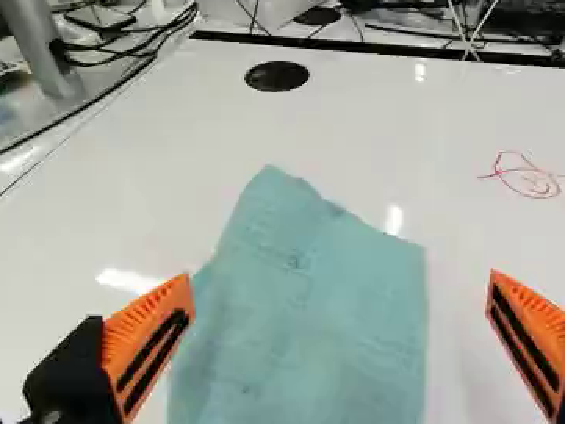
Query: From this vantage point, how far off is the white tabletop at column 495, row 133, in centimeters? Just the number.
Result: 38.3
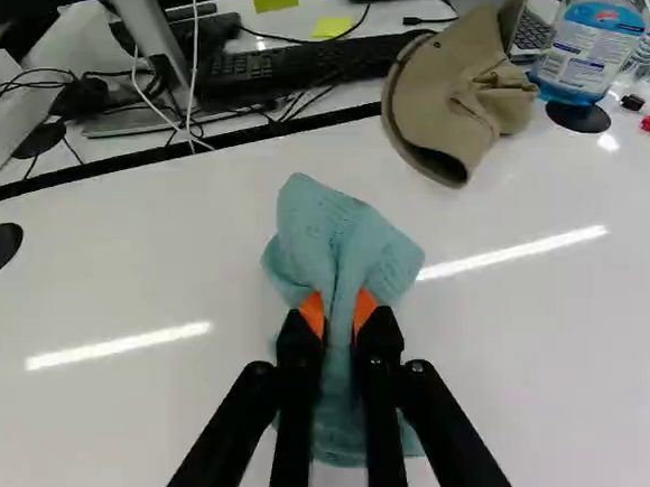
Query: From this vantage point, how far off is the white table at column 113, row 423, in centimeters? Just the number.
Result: 21.8
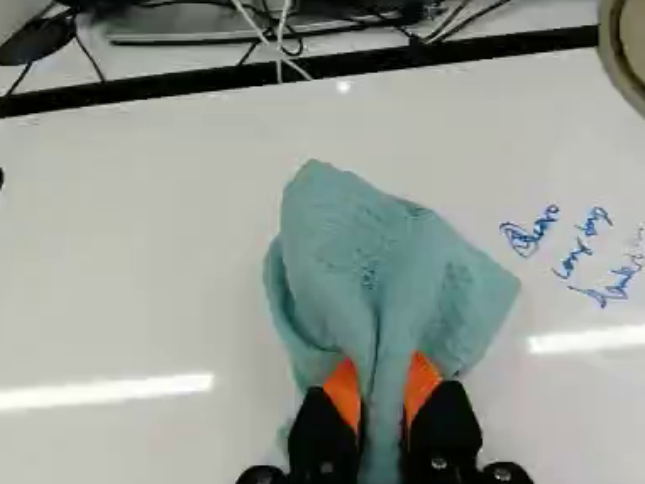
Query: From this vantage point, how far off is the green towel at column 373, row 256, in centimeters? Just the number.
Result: 16.5
